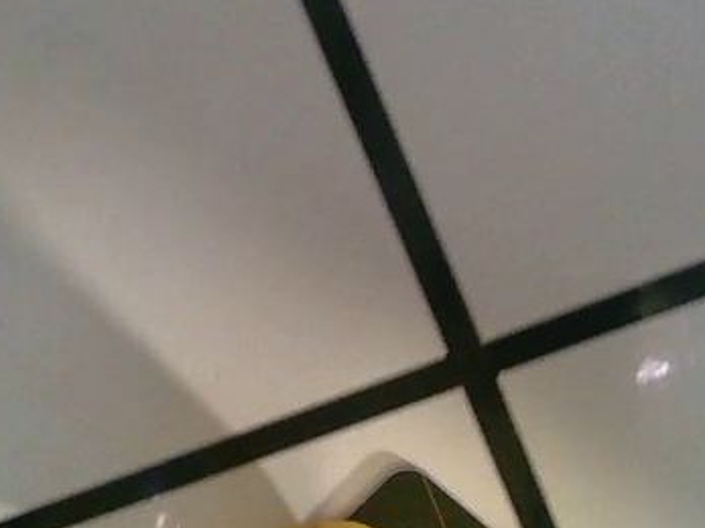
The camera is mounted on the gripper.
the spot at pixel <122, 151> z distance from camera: 3.3 inches
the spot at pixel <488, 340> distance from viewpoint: 3.4 inches
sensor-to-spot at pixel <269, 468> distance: 3.6 inches
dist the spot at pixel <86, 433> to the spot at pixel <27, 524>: 0.6 inches
